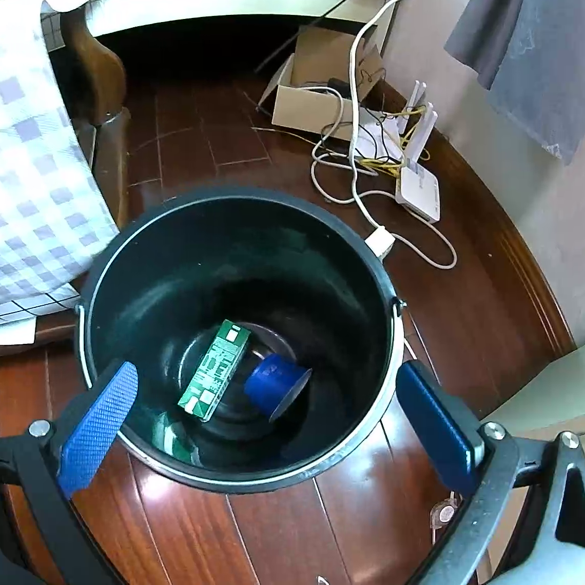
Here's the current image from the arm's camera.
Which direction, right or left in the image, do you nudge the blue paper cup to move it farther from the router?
left
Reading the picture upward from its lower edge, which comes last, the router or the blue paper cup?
the router
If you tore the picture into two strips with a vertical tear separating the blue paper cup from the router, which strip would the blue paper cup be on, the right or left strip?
left
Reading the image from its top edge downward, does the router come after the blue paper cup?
no
